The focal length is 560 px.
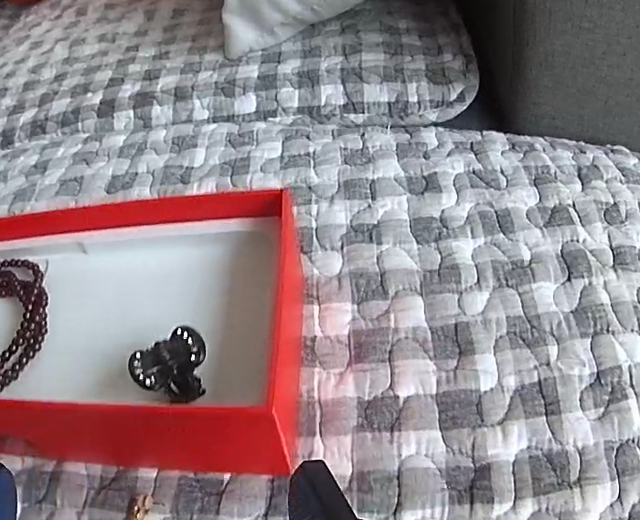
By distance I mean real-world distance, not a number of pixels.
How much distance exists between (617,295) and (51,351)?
0.25m

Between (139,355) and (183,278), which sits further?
(183,278)

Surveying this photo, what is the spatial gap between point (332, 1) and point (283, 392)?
31.0 centimetres

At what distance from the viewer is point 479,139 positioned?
0.33 meters

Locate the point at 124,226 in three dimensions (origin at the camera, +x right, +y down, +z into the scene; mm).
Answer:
(-82, -15, 228)

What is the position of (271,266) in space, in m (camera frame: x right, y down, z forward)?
(-0.018, 0.002, 0.210)

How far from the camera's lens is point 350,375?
0.742ft

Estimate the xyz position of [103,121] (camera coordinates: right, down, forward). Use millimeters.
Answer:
(-160, -110, 399)

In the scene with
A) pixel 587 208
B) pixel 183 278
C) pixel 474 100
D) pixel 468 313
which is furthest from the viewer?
pixel 474 100

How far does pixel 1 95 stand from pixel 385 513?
0.48 m

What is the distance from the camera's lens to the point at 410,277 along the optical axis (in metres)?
0.26

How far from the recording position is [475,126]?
0.37 meters

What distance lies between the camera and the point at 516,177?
0.29 meters

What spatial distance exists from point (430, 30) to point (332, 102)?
125mm

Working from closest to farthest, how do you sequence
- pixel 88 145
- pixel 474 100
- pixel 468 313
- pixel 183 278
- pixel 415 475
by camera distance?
pixel 415 475
pixel 183 278
pixel 468 313
pixel 88 145
pixel 474 100

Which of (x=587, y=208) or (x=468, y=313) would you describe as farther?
(x=587, y=208)

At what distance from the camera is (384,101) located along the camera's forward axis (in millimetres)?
379

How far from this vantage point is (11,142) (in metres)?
0.41

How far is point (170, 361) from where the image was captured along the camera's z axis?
0.565ft

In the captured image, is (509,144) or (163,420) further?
(509,144)

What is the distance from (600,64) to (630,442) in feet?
0.74

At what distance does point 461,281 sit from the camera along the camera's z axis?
0.25 meters

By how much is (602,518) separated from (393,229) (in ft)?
0.53
